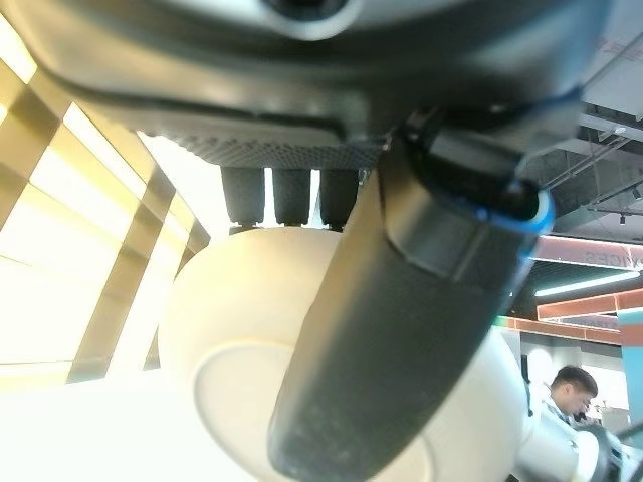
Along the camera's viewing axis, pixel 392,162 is 2.2 inches out.
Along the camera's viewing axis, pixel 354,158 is 2.8 inches out.
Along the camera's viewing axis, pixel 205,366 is 4.1 inches out.
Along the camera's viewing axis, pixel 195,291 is 4.1 inches out.
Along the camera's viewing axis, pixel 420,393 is 2.7 inches out.
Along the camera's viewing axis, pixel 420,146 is 2.1 inches out.
